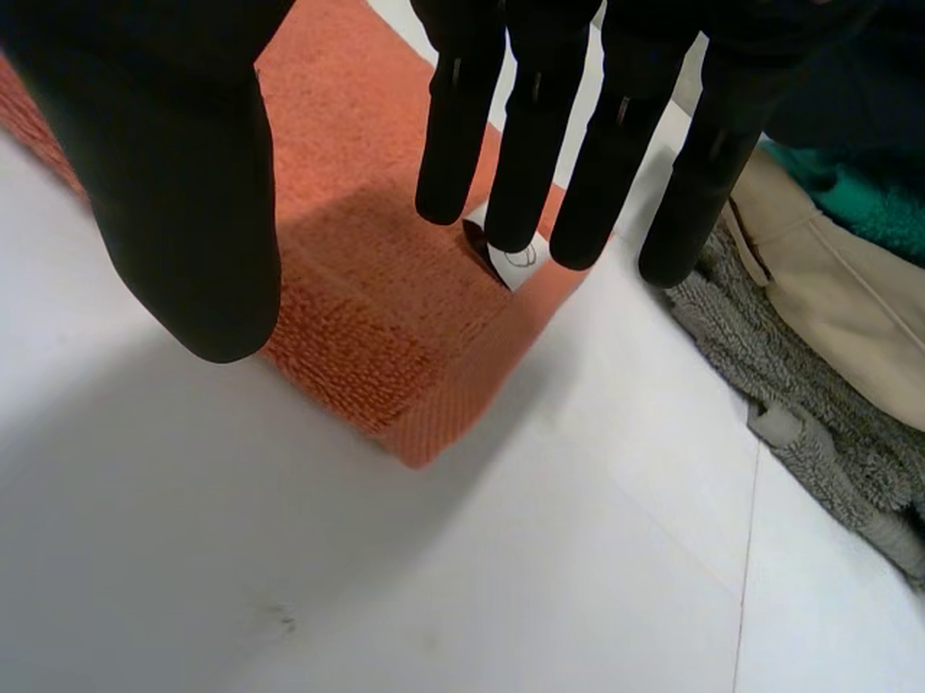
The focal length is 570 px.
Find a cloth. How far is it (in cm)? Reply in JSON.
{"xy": [856, 458], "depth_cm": 26.0}
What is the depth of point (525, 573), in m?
0.156
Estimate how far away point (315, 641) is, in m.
0.119
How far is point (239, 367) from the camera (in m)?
0.145
